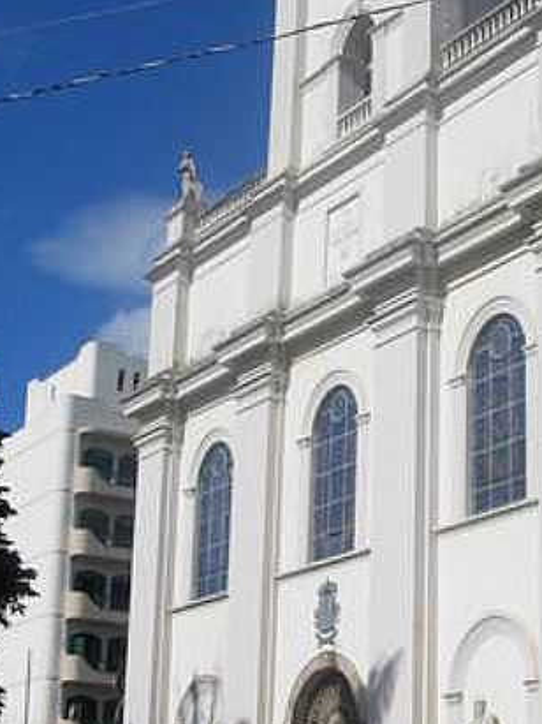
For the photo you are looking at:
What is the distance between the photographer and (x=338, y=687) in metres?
29.5

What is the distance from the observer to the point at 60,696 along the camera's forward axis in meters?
54.8

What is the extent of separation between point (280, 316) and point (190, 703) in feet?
28.2

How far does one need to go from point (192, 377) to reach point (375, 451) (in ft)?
28.7

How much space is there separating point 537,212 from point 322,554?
8489mm

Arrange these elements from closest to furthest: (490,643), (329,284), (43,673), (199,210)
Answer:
(490,643)
(329,284)
(199,210)
(43,673)

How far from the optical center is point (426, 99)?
1179 inches

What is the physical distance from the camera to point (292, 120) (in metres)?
35.5

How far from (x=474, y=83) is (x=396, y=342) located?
4.93 metres

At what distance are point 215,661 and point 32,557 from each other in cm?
2507

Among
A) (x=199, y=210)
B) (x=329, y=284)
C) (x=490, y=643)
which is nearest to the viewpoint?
(x=490, y=643)

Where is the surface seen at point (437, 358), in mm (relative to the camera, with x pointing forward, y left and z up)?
(28269, -2943, 63)

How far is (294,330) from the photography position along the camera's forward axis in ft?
106

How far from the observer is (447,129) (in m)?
29.7

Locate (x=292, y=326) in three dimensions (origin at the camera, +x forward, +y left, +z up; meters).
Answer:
(32.55, -0.45, 0.71)

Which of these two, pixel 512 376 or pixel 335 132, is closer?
pixel 512 376

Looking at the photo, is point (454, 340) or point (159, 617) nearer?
point (454, 340)

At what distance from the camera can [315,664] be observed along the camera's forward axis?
97.8ft

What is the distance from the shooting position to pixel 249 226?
35747 mm

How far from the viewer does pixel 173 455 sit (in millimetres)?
37036

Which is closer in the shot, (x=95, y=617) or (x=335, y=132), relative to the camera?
(x=335, y=132)

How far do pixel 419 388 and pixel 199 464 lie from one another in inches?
372

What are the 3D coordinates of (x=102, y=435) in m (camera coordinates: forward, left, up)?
(58.49, 6.09, -2.68)
